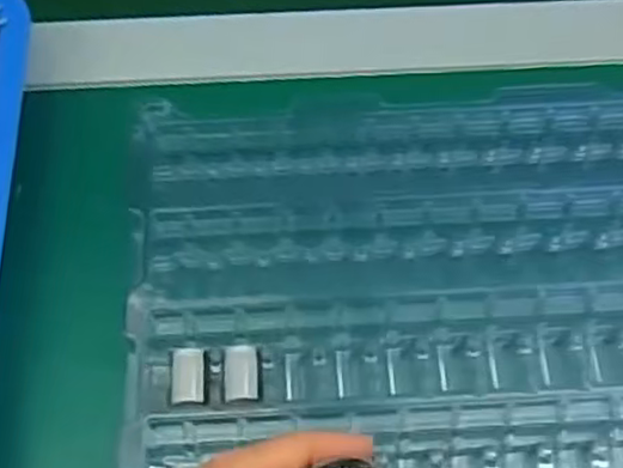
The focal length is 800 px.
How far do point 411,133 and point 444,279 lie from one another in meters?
0.07

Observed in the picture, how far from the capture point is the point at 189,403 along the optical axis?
0.30 meters

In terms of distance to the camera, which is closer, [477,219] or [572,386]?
[572,386]

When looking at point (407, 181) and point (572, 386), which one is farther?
point (407, 181)

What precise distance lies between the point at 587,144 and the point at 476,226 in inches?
2.68

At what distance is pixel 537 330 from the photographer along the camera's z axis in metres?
0.32

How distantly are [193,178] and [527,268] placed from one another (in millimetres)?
145

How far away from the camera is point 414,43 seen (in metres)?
0.41

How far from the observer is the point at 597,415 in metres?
0.30

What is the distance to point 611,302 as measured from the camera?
0.32 m

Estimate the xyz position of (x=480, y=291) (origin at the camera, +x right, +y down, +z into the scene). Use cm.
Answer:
(6.8, 2.3, 32.3)

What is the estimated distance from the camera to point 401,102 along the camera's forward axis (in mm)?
356

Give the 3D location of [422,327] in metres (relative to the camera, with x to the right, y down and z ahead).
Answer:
(0.044, 0.037, 0.315)

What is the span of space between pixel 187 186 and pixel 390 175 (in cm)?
8.7

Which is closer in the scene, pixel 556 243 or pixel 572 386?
pixel 572 386

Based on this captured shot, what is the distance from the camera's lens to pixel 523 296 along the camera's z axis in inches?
12.70

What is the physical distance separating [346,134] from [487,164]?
0.06 m

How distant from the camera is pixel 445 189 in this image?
13.50 inches

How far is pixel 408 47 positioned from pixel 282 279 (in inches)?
5.91

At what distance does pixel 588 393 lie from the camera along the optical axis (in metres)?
0.30

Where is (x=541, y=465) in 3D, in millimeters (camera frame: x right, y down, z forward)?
(84, 84, 293)
